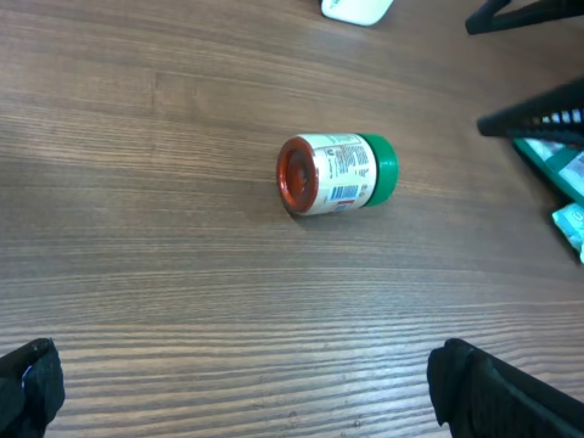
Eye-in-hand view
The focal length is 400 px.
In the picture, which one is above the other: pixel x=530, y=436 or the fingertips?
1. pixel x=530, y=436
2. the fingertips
2
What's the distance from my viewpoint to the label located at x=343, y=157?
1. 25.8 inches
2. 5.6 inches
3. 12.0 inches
3
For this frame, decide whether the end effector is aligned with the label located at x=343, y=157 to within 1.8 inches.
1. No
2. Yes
1
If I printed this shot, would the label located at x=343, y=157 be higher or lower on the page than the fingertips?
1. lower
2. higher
2
